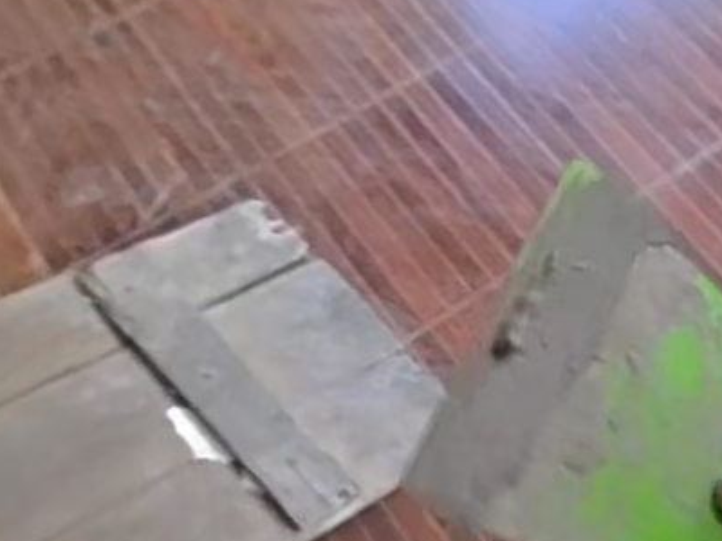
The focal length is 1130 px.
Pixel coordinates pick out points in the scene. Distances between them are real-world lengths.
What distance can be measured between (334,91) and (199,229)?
33.2 cm

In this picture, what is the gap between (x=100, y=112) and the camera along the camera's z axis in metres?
1.925

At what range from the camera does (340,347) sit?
160.3 cm

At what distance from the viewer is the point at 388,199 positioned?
174.7 centimetres

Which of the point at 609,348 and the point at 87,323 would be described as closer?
the point at 609,348

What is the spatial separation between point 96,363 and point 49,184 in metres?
0.421

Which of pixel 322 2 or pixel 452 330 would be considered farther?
pixel 322 2

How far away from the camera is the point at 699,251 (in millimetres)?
1575

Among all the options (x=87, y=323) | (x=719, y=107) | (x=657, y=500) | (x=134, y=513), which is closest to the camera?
(x=657, y=500)

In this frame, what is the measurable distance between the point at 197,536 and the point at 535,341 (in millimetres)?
1153

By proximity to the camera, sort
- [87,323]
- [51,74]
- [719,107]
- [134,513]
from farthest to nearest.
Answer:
[51,74], [719,107], [87,323], [134,513]

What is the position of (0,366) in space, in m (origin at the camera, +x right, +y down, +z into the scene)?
(-0.440, 0.128, 1.553)

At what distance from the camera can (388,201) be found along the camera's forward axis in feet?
5.722

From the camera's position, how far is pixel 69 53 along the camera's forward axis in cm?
197.9

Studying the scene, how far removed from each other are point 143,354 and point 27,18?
720 mm

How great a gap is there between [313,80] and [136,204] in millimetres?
338

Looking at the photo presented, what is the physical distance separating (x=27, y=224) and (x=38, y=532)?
0.580 m

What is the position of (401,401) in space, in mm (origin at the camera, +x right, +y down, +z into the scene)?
(56, 177, 1547)

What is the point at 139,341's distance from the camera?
5.183 ft

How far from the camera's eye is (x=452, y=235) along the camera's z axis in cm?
169.3

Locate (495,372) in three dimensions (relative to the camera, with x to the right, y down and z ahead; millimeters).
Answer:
(38, 29, 323)

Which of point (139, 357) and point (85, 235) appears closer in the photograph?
point (139, 357)

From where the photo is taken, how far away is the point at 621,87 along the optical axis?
1.816 meters
